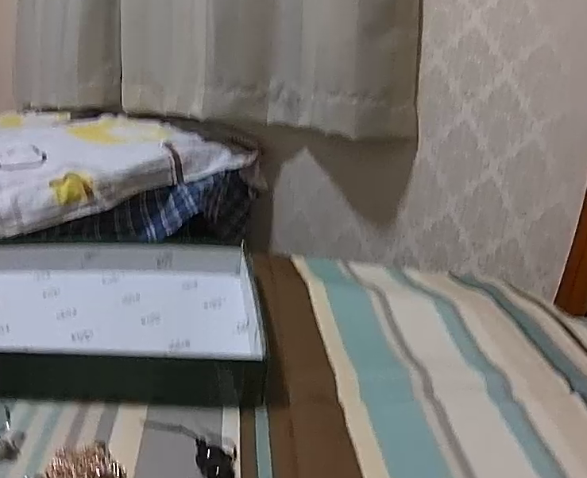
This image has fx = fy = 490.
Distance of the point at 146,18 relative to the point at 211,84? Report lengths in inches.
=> 14.5 in
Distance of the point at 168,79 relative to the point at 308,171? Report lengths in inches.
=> 17.3 in
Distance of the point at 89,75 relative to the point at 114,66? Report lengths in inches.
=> 3.2 in
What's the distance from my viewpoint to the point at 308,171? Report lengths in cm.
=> 110.5 cm
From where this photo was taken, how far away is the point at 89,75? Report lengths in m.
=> 1.352 m
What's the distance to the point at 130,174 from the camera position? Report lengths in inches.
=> 36.3 in
